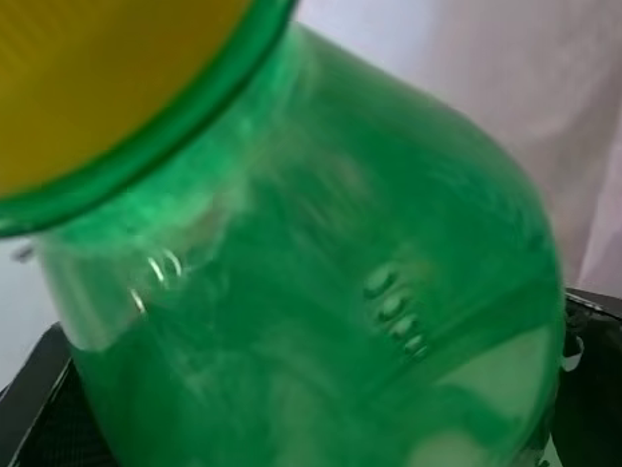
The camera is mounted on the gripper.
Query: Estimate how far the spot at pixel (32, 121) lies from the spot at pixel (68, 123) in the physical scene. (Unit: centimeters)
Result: 0.3 cm
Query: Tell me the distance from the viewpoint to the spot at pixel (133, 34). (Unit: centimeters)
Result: 4.7 cm
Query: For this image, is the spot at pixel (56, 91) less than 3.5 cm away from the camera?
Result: no
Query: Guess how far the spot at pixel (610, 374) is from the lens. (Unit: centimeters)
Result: 7.0 cm
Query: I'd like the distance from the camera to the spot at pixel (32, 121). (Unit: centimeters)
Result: 4.9 cm
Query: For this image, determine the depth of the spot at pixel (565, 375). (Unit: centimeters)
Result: 7.8 cm
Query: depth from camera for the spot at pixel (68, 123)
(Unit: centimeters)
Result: 4.9 cm
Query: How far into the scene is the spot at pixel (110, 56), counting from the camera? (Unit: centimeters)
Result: 4.7 cm
